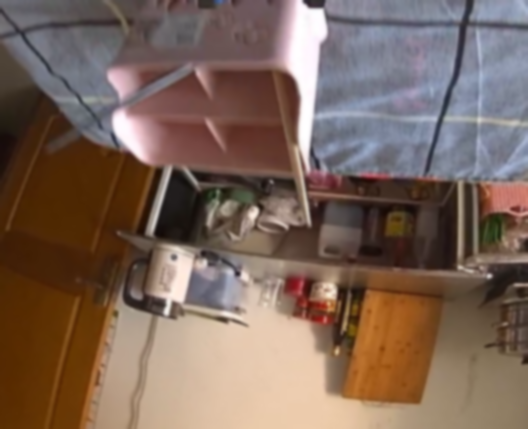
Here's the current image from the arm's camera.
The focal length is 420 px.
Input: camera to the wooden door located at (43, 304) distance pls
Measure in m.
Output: 1.466
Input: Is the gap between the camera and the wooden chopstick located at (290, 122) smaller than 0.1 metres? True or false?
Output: False
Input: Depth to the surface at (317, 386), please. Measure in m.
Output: 1.546
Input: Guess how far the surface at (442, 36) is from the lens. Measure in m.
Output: 0.316
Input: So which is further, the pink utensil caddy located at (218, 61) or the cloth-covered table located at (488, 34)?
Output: cloth-covered table
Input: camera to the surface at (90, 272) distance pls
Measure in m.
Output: 1.477
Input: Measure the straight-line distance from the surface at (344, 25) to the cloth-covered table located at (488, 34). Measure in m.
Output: 0.133
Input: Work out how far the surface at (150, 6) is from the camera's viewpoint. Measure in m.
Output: 0.298
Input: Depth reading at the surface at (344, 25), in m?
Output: 0.331
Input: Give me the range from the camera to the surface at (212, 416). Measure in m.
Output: 1.572
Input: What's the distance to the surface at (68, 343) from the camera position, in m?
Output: 1.397
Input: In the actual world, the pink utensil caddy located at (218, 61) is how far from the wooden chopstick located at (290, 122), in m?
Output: 0.063
